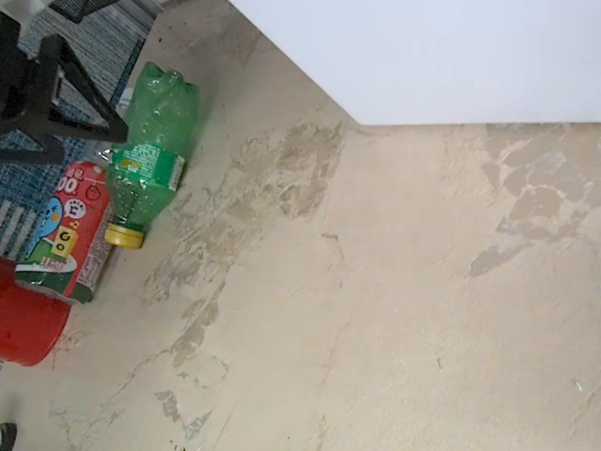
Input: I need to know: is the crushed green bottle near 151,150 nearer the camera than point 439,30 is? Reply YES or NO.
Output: NO.
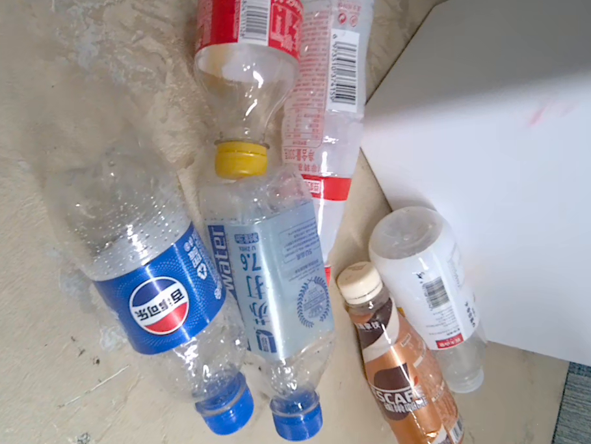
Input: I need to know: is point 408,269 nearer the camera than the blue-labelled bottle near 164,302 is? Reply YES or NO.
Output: NO.
